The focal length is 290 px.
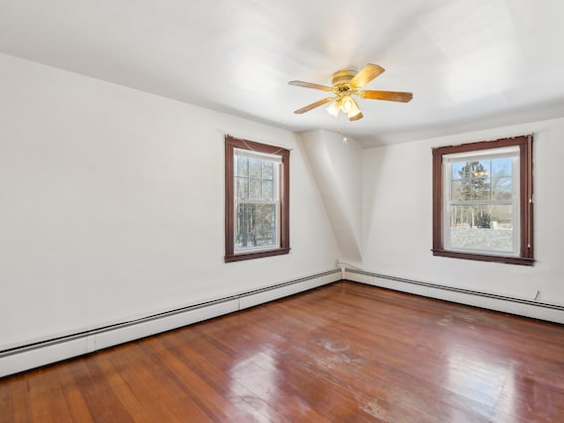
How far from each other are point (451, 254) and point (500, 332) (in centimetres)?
121

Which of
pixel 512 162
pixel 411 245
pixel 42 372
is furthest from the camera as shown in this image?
pixel 411 245

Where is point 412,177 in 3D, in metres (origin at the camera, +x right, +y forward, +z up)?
(2.02, 4.41, 0.52)

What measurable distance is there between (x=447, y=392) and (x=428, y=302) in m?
2.16

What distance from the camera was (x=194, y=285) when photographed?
129 inches

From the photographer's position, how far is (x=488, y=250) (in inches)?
150

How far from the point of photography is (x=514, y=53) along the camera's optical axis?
206cm

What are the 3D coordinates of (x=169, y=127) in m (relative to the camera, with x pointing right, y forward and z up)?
(-1.19, 3.08, 0.89)

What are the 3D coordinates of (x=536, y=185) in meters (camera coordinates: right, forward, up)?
(3.01, 3.35, 0.30)

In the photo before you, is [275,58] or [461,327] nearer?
[275,58]

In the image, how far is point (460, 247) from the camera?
406cm

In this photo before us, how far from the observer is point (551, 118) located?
3252 millimetres

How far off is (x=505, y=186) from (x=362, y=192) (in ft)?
6.49

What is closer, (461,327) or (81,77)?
(81,77)

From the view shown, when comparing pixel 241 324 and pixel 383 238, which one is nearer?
pixel 241 324

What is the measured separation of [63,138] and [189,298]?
195 cm

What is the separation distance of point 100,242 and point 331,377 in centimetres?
230

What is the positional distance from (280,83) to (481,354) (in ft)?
9.97

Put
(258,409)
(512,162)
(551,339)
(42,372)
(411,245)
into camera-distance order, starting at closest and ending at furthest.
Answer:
1. (258,409)
2. (42,372)
3. (551,339)
4. (512,162)
5. (411,245)

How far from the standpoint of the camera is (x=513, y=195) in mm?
3565

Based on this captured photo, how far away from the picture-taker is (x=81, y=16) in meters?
1.75

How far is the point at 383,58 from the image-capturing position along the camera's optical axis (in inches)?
84.7

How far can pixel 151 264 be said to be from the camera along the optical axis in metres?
2.95
